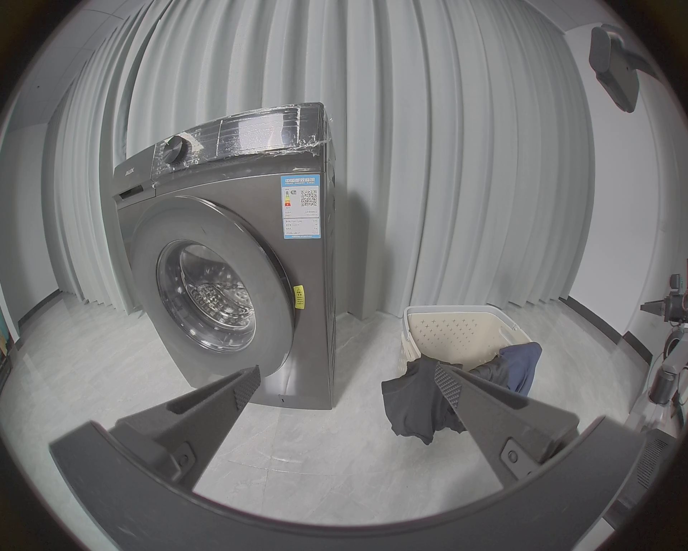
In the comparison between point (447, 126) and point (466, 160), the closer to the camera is point (447, 126).
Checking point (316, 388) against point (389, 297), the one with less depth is point (316, 388).
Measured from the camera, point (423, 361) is 14.2 inches away.
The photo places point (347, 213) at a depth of 35.2 inches.
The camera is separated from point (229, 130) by 9.5 inches.
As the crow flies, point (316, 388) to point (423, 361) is 12.7 inches.
